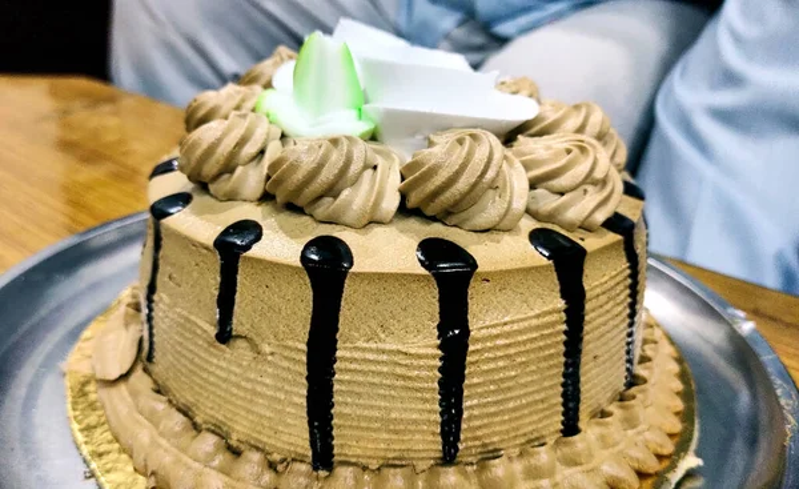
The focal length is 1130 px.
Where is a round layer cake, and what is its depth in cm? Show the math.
Location: (385, 327)
Edge pixels: (149, 315), (637, 347)
Apparent span = √((637 − 149)² + (347 − 315)²) = 489 px
Physical span ≈ 16.7 cm
Depth = focal length × physical span / apparent span = 1130 × 16.7 / 489 = 38.6 cm
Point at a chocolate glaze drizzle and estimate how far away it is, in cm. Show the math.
Location: (324, 340)
Edge pixels: (318, 468), (326, 236)
Apparent span = √((326 − 318)² + (468 − 236)²) = 232 px
Physical span ≈ 7.7 cm
Depth = focal length × physical span / apparent span = 1130 × 7.7 / 232 = 37.5 cm
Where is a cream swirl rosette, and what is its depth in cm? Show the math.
Location: (337, 180)
Edge pixels: (269, 169), (397, 188)
Apparent span = √((397 − 269)² + (188 − 169)²) = 129 px
Physical span ≈ 4.4 cm
Depth = focal length × physical span / apparent span = 1130 × 4.4 / 129 = 38.5 cm
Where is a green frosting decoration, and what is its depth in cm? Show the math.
Location: (320, 93)
Edge pixels: (296, 136), (345, 44)
Apparent span = √((345 − 296)² + (136 − 44)²) = 104 px
Physical span ≈ 3.9 cm
Depth = focal length × physical span / apparent span = 1130 × 3.9 / 104 = 42.4 cm
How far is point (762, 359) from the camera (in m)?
0.47
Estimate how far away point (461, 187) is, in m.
0.38
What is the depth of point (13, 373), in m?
0.45
